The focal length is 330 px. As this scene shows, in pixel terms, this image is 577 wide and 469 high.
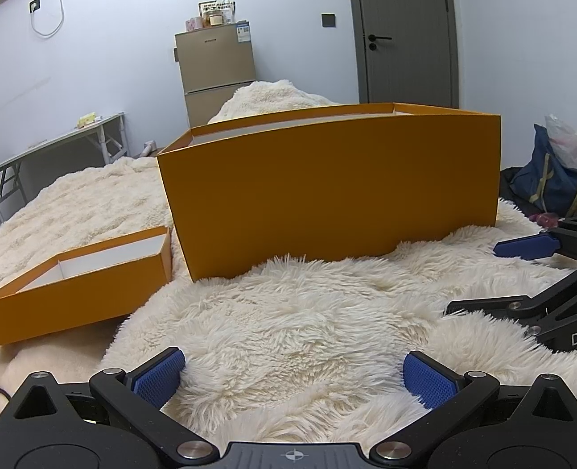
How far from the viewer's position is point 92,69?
4.775 ft

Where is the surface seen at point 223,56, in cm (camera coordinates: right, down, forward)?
(-28.0, -78.7, 130.2)

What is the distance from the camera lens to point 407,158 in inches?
8.49

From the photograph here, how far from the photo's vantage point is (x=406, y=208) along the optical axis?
0.753 ft

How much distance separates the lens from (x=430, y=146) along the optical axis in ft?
0.70

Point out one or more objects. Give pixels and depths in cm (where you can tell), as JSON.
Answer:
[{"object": "fluffy cream blanket", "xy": [306, 314]}, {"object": "large orange box", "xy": [332, 189], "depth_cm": 21.5}]

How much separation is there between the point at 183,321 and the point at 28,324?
0.17 metres

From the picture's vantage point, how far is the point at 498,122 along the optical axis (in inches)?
8.62

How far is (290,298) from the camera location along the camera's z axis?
0.554 feet

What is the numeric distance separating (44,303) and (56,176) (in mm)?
1784

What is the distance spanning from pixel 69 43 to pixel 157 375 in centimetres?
206.3

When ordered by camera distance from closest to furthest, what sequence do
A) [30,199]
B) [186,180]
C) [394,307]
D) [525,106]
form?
[394,307] < [186,180] < [525,106] < [30,199]

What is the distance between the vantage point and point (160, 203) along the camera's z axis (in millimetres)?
543

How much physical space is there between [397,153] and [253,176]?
0.316 ft

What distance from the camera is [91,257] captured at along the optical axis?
44.0cm

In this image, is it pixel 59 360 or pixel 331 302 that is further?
pixel 59 360

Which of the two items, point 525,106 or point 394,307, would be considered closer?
point 394,307

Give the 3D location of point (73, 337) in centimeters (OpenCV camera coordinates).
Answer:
(-18.0, 8.0, 22.9)
